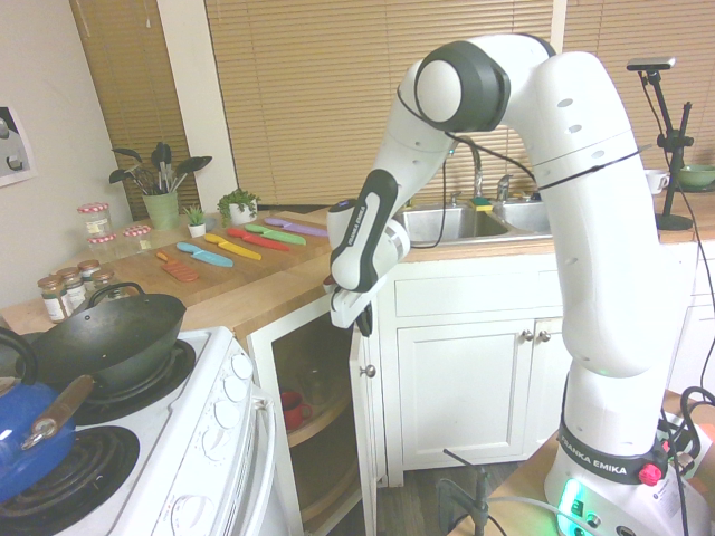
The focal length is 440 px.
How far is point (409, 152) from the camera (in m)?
0.686
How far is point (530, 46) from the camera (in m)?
0.562
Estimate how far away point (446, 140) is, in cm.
67.6
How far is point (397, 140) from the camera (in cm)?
68.8
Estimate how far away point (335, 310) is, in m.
0.950
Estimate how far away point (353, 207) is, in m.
0.892
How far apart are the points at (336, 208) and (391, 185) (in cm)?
22.7
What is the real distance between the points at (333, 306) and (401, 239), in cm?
20.7
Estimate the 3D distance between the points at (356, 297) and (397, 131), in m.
0.419
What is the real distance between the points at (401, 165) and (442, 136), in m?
0.076
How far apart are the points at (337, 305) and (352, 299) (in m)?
0.047
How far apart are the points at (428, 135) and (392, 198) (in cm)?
11.0
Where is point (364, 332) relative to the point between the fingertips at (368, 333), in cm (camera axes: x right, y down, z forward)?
-0.8, -0.4, -1.0
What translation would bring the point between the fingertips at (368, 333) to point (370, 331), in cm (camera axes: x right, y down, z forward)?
0.5, -0.8, -1.6
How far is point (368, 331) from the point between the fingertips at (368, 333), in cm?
2.3
